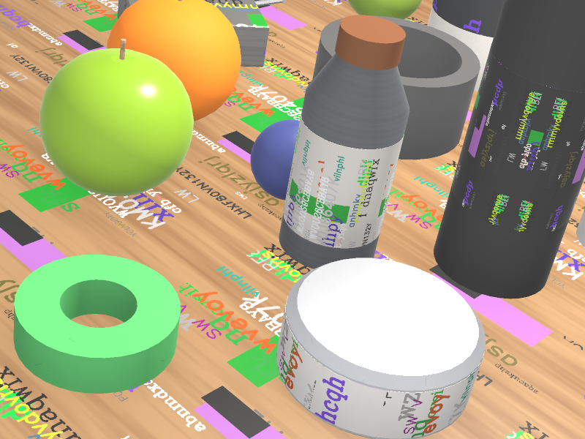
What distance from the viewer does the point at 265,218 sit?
54.9 cm

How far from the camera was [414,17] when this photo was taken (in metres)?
0.816

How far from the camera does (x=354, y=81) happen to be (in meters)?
0.471

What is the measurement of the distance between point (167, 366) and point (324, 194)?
11.2cm

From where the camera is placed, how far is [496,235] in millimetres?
505

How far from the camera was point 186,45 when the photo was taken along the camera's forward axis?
57.1cm

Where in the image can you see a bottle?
(346,146)

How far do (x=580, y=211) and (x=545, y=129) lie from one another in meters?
0.150

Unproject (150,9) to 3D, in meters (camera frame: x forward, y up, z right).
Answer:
(0.580, 0.115, -0.078)

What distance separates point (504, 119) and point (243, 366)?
162 millimetres

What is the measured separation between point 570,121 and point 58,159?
242 mm

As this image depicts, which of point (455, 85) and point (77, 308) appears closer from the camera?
point (77, 308)

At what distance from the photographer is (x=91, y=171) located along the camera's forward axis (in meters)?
0.509

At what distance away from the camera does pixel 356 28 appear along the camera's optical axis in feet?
1.545

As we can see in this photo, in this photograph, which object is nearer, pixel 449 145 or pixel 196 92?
pixel 196 92

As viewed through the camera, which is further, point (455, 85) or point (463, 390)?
point (455, 85)

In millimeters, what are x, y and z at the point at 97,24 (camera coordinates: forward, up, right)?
(713, 132, -132)

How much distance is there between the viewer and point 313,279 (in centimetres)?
45.2
